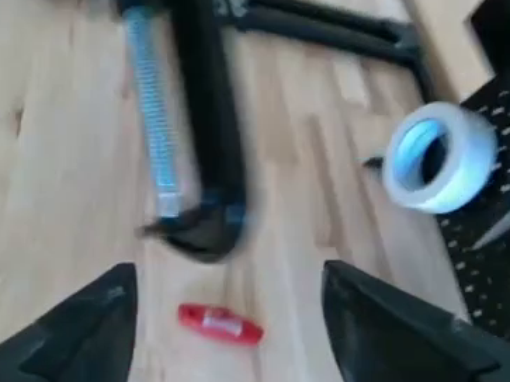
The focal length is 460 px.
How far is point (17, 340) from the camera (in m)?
0.067
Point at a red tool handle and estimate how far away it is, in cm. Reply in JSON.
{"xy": [212, 320], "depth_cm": 38.8}
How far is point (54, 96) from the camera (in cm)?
47.4
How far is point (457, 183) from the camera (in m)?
0.448
